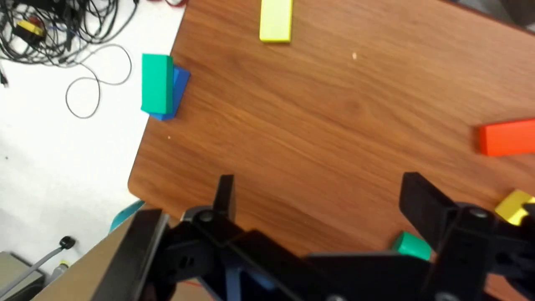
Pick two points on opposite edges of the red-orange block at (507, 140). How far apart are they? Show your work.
Physical size ≈ 3.1 cm
Edge pixels: (506, 122), (509, 154)
Size in pixels = sqrt((509 - 506)^2 + (154 - 122)^2) = 32 px
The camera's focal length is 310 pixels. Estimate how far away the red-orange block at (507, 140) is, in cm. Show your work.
Depth = focal length * physical size / size in pixels = 310 * 3.1 / 32 = 30.0 cm
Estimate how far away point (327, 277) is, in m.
0.076
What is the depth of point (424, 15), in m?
0.286
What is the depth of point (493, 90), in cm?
28.6
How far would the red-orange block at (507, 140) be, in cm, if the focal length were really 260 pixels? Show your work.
Depth = focal length * physical size / size in pixels = 260 * 3.1 / 32 = 25.2 cm
